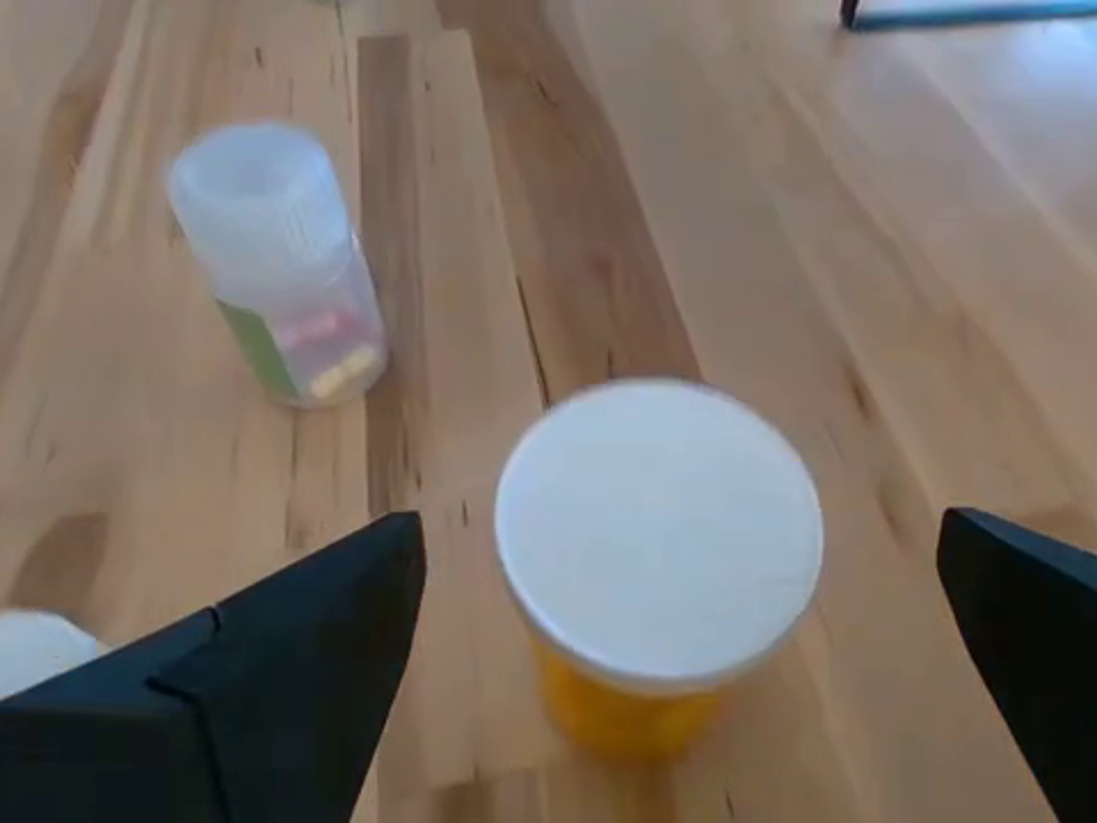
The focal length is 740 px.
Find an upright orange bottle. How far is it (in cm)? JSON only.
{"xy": [657, 538], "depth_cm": 9.9}
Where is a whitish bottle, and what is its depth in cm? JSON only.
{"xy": [286, 261], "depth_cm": 15.1}
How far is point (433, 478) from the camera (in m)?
0.178
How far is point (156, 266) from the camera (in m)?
0.215
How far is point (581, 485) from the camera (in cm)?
10.2
